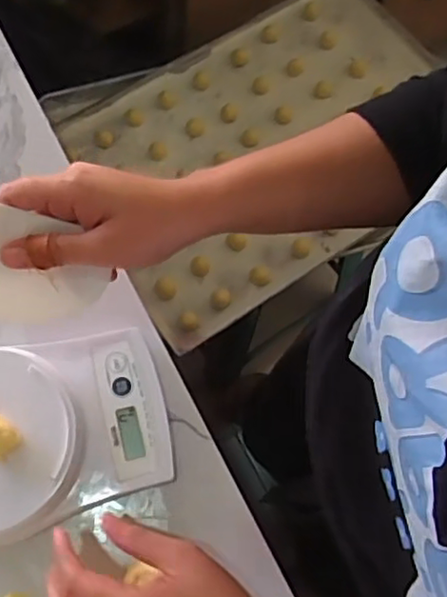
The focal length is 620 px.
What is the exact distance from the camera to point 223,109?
0.94 m

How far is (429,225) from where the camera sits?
0.838 feet

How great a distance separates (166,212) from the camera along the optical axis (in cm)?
37.0

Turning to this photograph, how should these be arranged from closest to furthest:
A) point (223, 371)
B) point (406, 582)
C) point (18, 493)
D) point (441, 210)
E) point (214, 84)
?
1. point (441, 210)
2. point (406, 582)
3. point (18, 493)
4. point (214, 84)
5. point (223, 371)

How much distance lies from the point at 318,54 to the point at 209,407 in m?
0.68

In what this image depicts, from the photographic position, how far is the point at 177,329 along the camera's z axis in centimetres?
82.6

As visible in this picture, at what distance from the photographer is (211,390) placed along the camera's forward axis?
1.25 metres

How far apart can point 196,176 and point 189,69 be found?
63.6 cm

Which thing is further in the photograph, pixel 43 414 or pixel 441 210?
pixel 43 414

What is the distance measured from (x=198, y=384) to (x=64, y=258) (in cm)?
91.4

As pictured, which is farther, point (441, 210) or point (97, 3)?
point (97, 3)

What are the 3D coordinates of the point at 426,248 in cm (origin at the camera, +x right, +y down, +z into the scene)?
(8.2, -2.0, 25.4)

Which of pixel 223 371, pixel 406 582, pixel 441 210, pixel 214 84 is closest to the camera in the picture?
pixel 441 210

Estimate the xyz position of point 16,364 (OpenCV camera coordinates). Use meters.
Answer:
(-0.152, 0.048, 0.448)

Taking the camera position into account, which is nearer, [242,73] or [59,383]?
[59,383]

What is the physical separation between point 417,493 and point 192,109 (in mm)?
790

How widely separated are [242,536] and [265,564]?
0.02 m

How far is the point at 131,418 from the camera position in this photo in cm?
45.8

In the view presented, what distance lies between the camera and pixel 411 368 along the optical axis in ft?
0.83

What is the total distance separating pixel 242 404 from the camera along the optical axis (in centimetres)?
125.5

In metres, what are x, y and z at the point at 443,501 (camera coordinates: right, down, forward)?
(0.082, 0.076, 0.234)

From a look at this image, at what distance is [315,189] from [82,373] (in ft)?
0.73

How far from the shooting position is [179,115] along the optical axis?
0.94 metres
